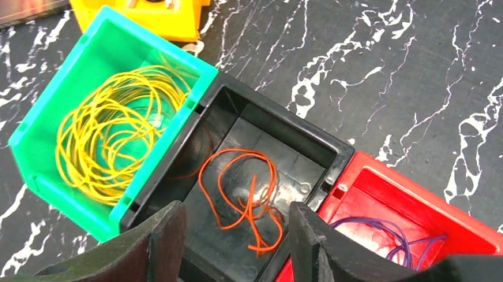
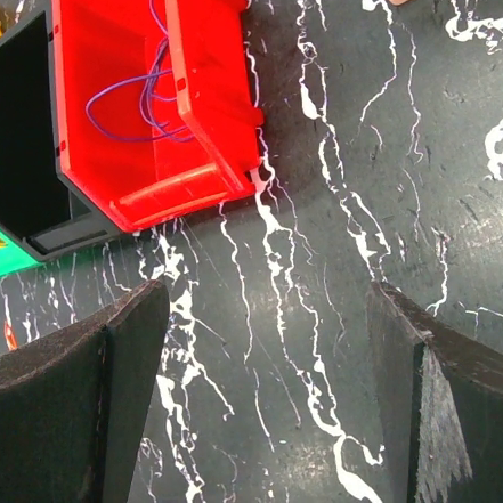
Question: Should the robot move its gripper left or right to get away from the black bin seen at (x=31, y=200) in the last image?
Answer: right

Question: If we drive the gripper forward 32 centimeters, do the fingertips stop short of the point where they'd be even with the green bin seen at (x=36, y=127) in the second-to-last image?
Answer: nope

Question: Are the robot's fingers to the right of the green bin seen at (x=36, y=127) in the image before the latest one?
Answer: yep

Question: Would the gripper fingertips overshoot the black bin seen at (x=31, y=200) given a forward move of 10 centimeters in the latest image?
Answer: nope

